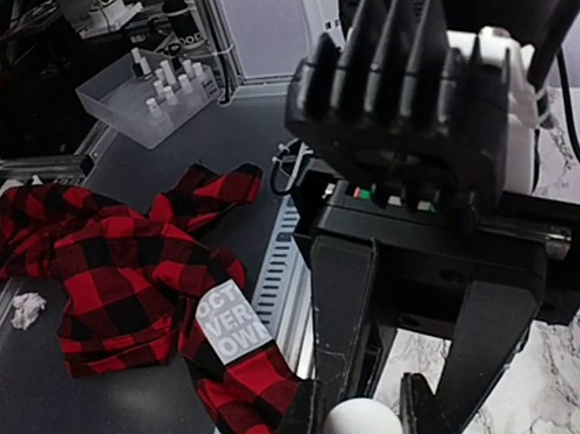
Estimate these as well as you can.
The straight-line distance between the gripper tips and the bottle @ <362, 433> is 2.3 centimeters.
